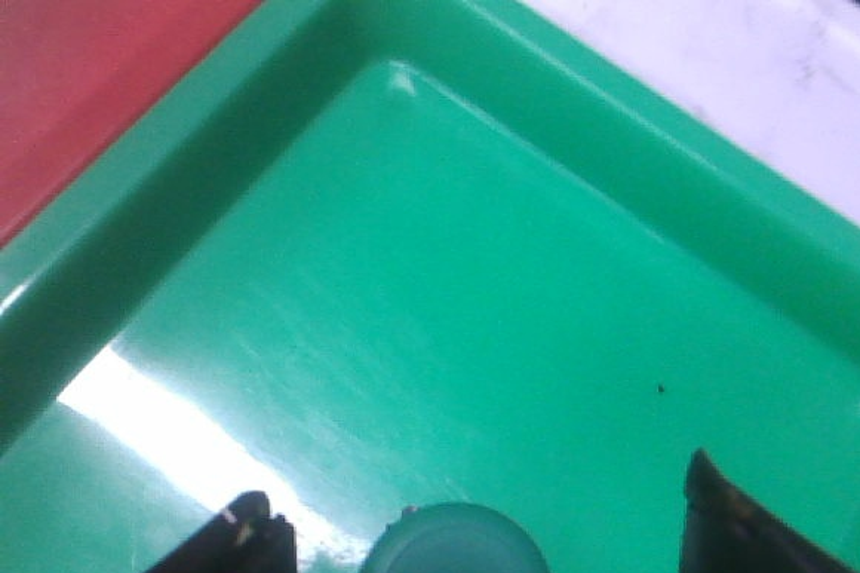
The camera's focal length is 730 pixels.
Operator: in gripper frame, up/down to the green tray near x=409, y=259 in centimeters? Leave out the unit. Count up as positive.
Robot: 1.2
Operator: What's the left-right separation from the fingertips to the green tray in centimeters? Leave out the unit. Use signs: + is right.
Robot: -2.3
Operator: Need depth of the green tray from the camera. (Unit: centimeters) Leave out the unit.
Robot: 23.6
